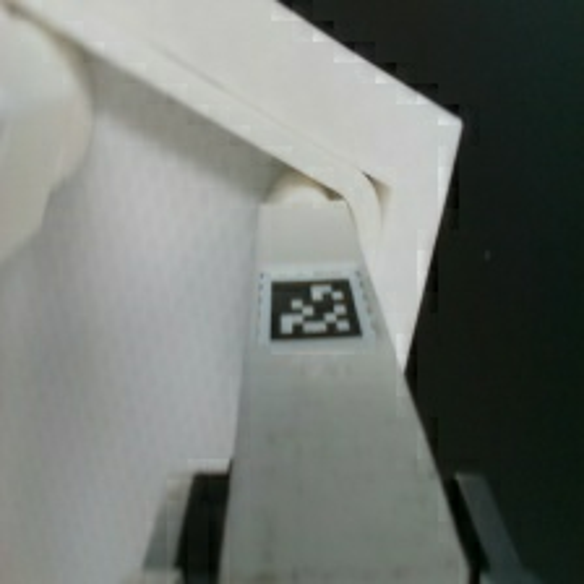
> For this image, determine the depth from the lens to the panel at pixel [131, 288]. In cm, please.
17.7
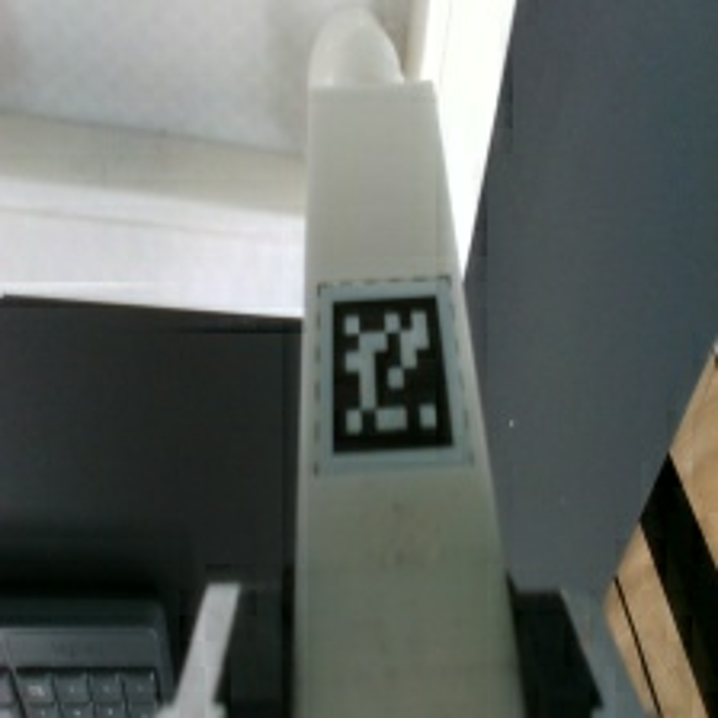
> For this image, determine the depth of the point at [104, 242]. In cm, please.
18.1
